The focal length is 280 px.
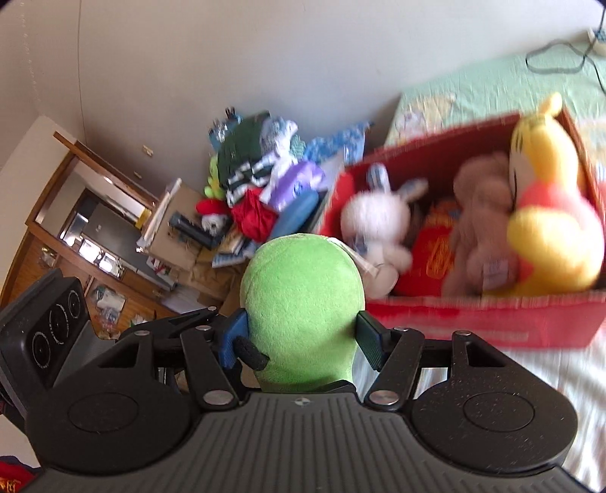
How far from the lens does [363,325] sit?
0.117 meters

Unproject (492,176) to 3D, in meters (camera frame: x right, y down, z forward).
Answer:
(0.176, -0.065, 0.215)

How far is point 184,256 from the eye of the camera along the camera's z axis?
1211 mm

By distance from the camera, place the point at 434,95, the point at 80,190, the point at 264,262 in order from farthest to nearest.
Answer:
the point at 80,190
the point at 434,95
the point at 264,262

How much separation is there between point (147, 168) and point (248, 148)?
1.487 meters

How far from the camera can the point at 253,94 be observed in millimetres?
865

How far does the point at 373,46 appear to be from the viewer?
0.559 m

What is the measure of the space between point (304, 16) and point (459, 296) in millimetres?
712

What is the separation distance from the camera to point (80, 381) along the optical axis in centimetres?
4.7

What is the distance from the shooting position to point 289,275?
5.03 inches

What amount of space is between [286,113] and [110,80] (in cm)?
98.5

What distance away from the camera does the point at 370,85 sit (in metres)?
0.671

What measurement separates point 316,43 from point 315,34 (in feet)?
0.094

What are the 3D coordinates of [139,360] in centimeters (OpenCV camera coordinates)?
(-4.5, 3.1, 6.4)

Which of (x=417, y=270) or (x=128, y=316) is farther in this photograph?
(x=128, y=316)

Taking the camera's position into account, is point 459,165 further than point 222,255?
No

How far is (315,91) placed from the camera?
2.518 ft

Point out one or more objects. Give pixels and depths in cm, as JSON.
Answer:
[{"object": "brown plush", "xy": [481, 228], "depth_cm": 19.5}, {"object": "yellow plush", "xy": [545, 228], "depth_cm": 10.9}, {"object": "open red box", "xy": [492, 326], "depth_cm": 17.5}, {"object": "white rabbit", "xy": [375, 224], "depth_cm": 28.2}]
